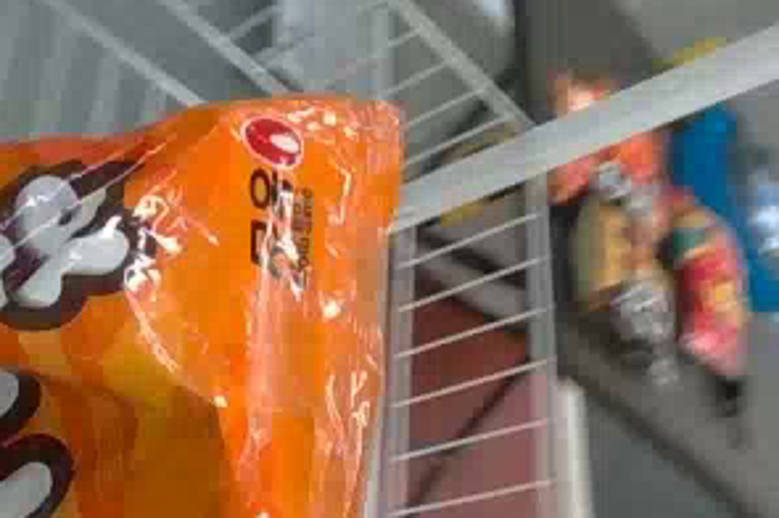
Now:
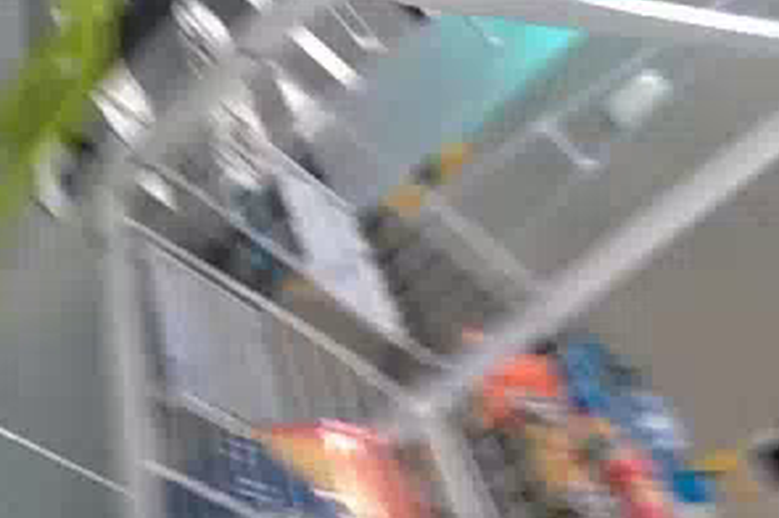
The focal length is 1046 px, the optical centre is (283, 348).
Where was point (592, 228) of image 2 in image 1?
out of view
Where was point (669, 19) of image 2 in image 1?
out of view
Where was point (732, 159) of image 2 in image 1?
out of view
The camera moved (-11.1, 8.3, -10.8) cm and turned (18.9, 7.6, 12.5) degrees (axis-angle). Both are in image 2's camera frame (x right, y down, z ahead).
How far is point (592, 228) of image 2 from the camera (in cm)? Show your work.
In image 1: out of view, so can't triangulate
Estimated depth ≈ 216.6 cm
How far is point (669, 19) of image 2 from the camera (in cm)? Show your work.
In image 1: out of view, so can't triangulate
Estimated depth ≈ 49.4 cm
